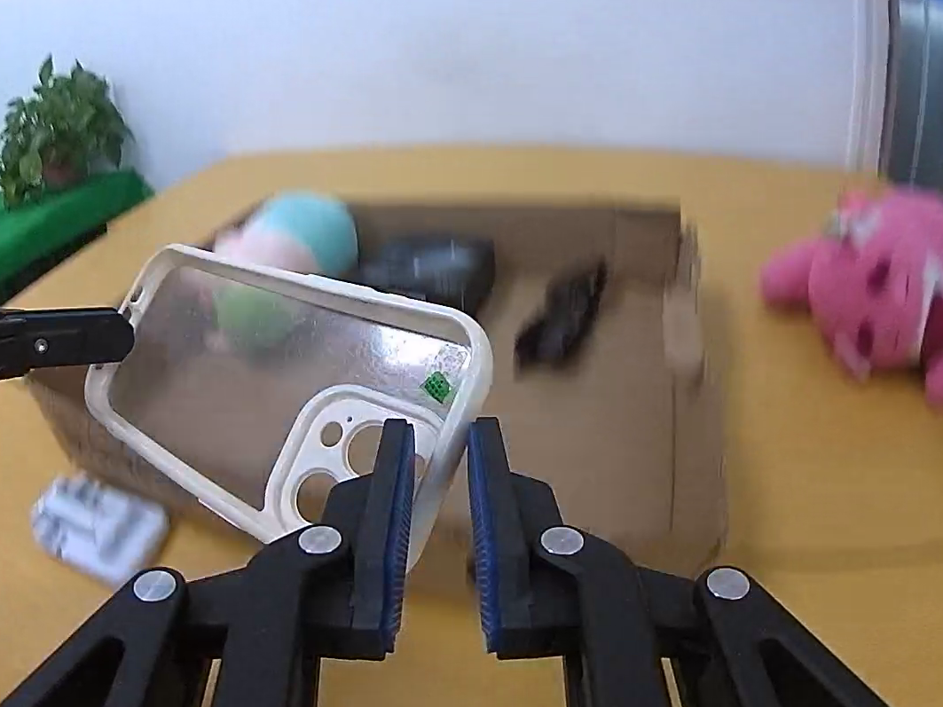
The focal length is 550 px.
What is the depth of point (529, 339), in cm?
43.1
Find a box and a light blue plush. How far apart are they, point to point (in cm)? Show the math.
Box: pixel (618, 429), depth ≈ 34.6 cm
Light blue plush: pixel (308, 217), depth ≈ 49.8 cm
Difference in the image plane ≈ 29.2 cm
Depth difference = 49.8 - 34.6 = 15.2 cm
Total distance = √(difference in the image plane² + depth difference²) = √(29.2² + 15.2²) = 32.9 cm
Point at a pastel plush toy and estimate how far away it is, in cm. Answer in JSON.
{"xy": [894, 265], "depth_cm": 31.2}
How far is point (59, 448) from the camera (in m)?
0.379
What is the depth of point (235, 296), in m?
0.170
